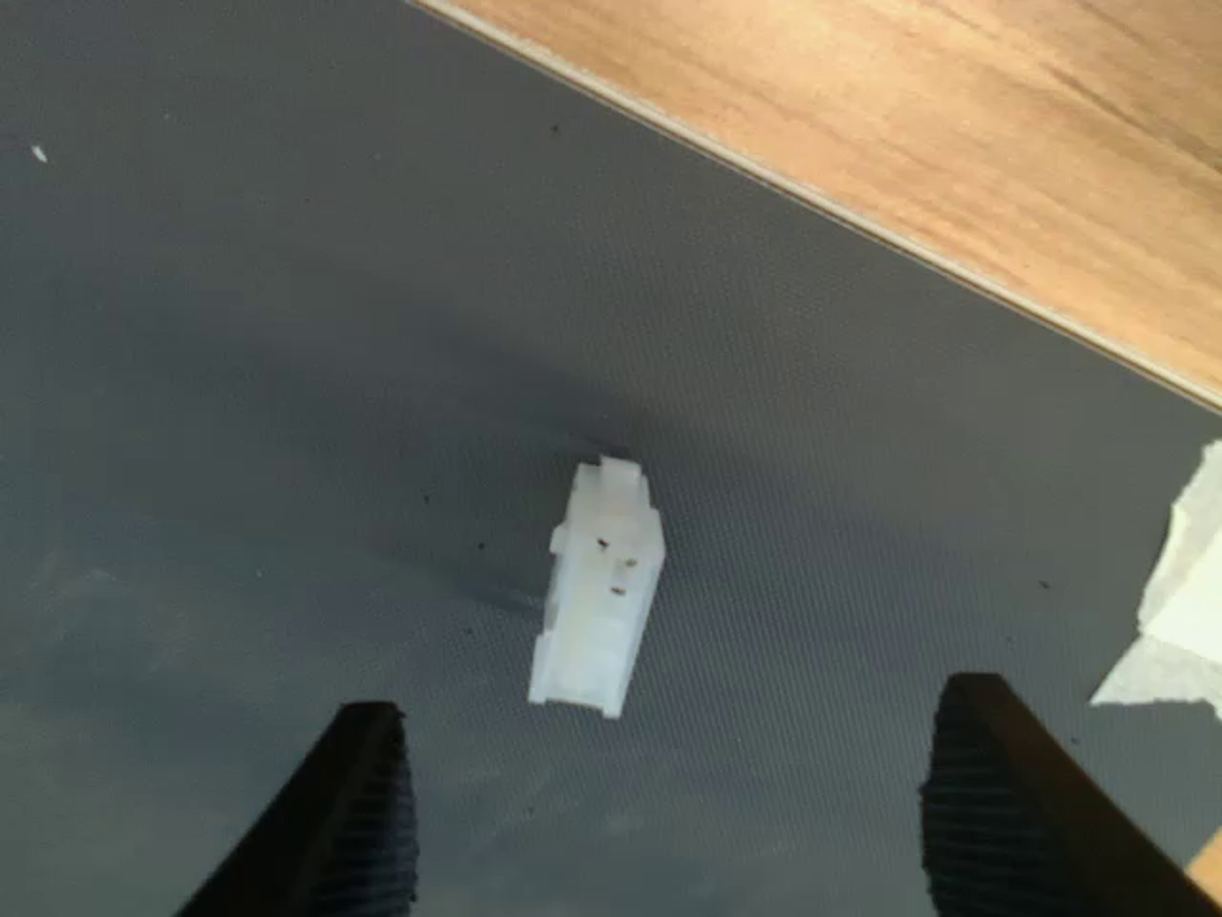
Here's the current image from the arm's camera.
Q1. Please, the length of the white terminal at [602, 585]?
A1. 3.2 centimetres

Q2. Estimate the white terminal at [602, 585]'s real width, not how big it looks in the image.
A2. 1.3 centimetres

